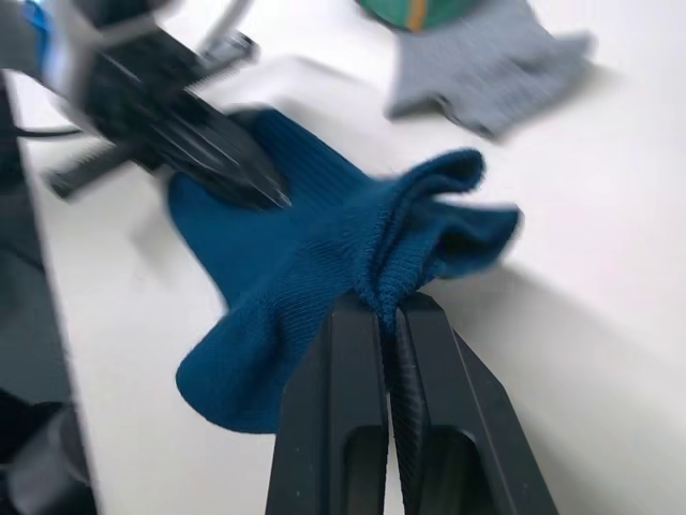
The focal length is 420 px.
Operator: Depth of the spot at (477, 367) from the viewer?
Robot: It's 2.7 in away.
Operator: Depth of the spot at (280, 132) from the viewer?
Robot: It's 8.4 in away.
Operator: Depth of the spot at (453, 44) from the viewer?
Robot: It's 9.6 in away.
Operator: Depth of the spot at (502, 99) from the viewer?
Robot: It's 8.4 in away.
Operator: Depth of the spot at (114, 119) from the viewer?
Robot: It's 7.8 in away.
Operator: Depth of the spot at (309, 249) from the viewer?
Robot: It's 4.9 in away.
